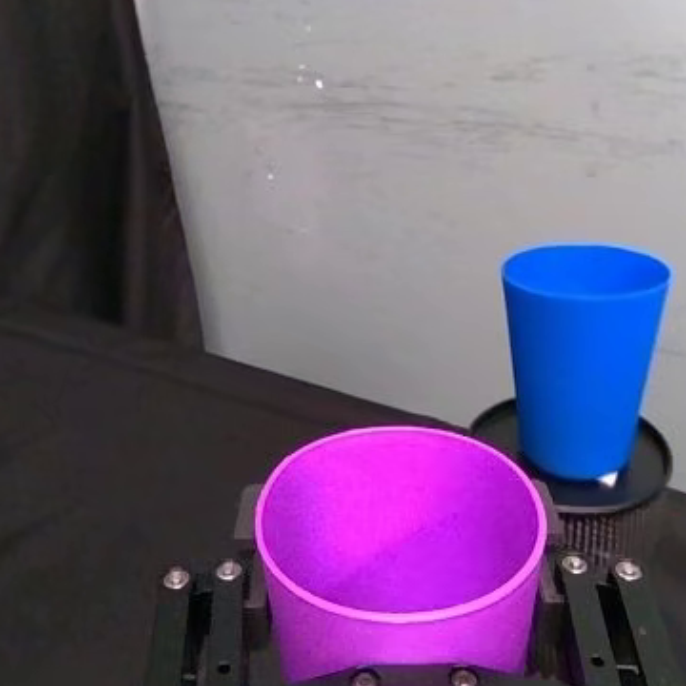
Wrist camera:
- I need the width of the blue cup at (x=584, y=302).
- Something like 51mm.
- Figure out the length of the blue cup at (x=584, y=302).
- 97mm or so.
